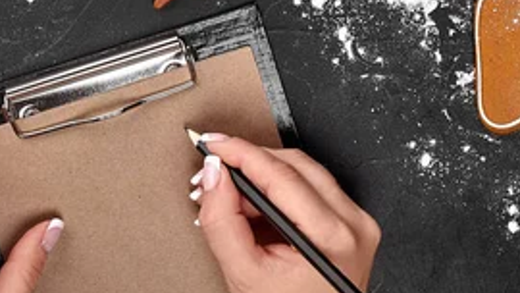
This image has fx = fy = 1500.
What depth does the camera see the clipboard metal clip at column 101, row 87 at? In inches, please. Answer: 30.9 in
